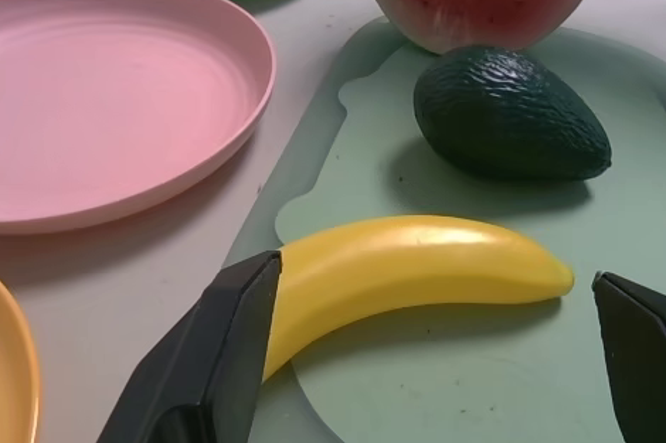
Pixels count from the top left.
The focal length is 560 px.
How wide is the avocado where the fingers would close on it? Give it in centimeters. Use a full sentence.
A grasp on the avocado requires a jaw opening of about 5.7 centimeters.
How much distance separates the camera from the pink plate? Give it in centimeters. Use a full sentence.
From the lens, the pink plate is about 29.6 centimeters away.
Report the longest visible dimension of the avocado. Give it in centimeters. Use a full sentence.
A ruler laid along the avocado would read about 8.1 centimeters.
What's the camera's distance to the banana? Give it in centimeters. Use a full sentence.
The distance from the camera to the banana is 19.9 centimeters.
how far the avocado at pixel (x=496, y=115) from the banana at pixel (x=352, y=272)
Give it in centimeters. Use a full sentence.
distance from the avocado at pixel (x=496, y=115) to the banana at pixel (x=352, y=272) is roughly 10.0 centimeters
